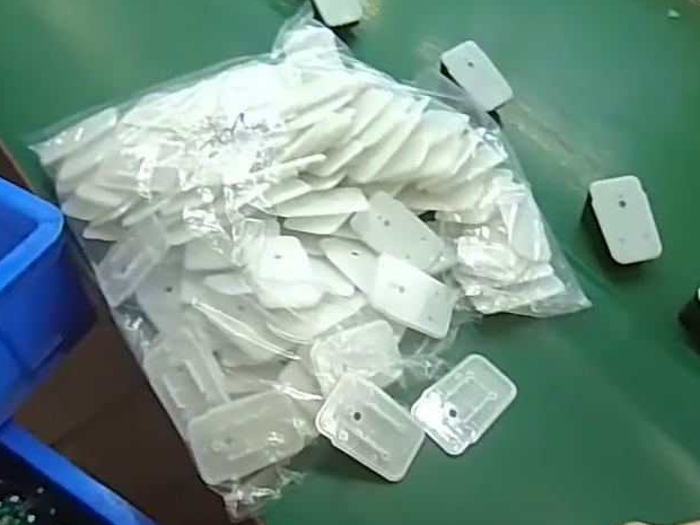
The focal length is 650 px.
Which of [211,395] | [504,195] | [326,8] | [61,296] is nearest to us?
[211,395]

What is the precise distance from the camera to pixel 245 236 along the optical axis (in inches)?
16.51

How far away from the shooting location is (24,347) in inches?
21.03

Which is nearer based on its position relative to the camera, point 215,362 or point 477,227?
point 215,362

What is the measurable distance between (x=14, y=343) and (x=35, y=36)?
325 mm

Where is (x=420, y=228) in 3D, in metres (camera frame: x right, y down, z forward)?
(0.054, -0.026, 0.501)

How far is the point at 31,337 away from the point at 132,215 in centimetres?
14.7

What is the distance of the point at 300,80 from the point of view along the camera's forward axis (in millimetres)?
544

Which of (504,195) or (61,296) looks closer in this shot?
(504,195)

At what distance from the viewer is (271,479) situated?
40.7 centimetres

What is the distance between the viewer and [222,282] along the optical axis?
43.6 cm

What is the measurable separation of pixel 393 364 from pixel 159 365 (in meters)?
0.156

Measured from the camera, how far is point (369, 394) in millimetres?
421

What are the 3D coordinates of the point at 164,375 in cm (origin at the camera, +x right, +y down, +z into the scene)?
(-12.2, 7.5, 43.2)

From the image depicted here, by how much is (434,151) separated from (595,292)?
0.536 ft

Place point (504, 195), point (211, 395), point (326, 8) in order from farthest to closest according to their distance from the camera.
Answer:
point (326, 8) > point (504, 195) > point (211, 395)

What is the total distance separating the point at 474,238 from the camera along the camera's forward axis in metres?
0.484

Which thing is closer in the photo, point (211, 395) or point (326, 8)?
point (211, 395)

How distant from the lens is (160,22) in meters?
0.718

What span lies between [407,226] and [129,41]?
0.397 meters

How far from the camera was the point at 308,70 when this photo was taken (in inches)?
21.86

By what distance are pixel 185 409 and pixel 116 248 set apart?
0.460 ft

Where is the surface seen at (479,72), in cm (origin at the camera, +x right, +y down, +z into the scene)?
(11.8, -17.3, 59.9)
